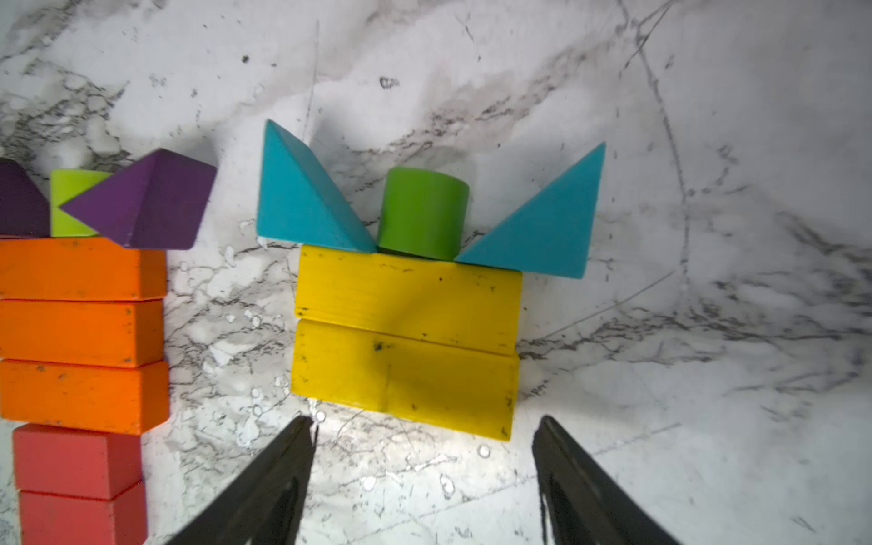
Looking at the teal triangle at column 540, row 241 and the green stub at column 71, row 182, the one lying closer to the gripper's fingertips is the teal triangle.
To get the green stub at column 71, row 182 to the position of the green cylinder at column 425, row 197, move it in camera terms 16.9 centimeters right, 1.3 centimeters down and 3.0 centimeters back.
